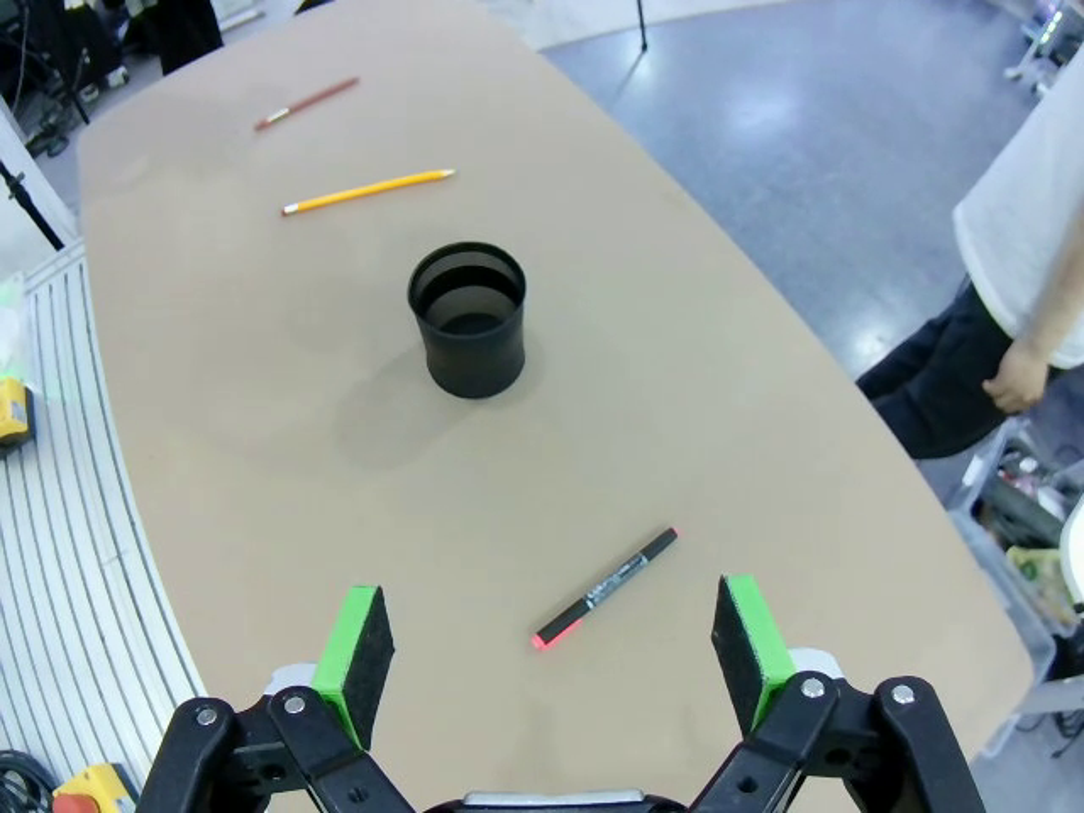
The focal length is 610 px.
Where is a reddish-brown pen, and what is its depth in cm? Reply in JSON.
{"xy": [348, 83], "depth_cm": 65.1}
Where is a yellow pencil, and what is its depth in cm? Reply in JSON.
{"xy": [437, 173], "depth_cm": 58.3}
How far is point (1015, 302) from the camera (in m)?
0.663
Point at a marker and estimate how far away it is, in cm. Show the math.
Pixel: (569, 619)
Endpoints: (536, 646), (676, 533)
Apparent size = √((676 − 536)² + (646 − 533)²) = 180 px
Physical size ≈ 13.2 cm
Depth = focal length × physical size / apparent size = 610 × 13.2 / 180 = 44.7 cm
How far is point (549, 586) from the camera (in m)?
0.437
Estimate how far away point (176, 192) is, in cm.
58.2
